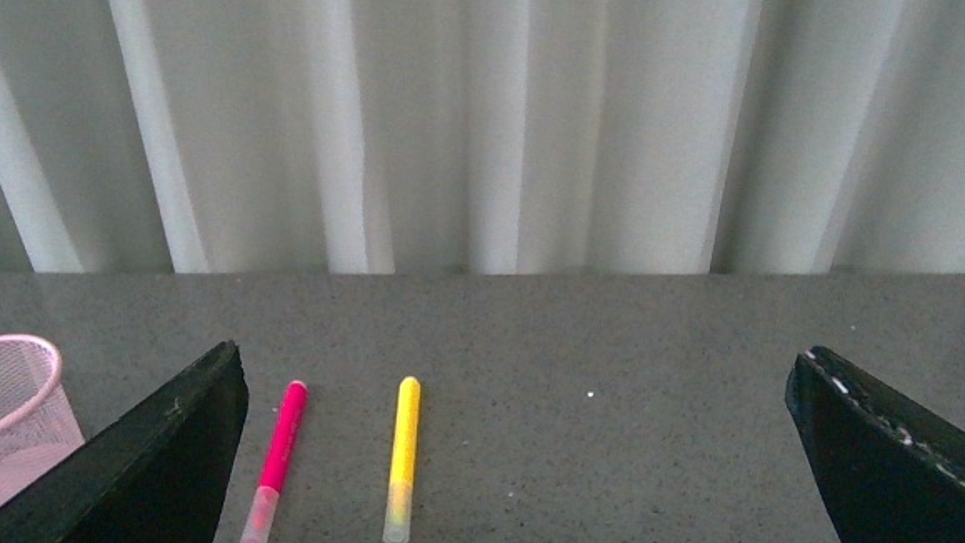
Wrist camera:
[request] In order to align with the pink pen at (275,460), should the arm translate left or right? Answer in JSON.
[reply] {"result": "left"}
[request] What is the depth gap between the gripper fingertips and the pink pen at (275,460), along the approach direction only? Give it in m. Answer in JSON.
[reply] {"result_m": 0.221}
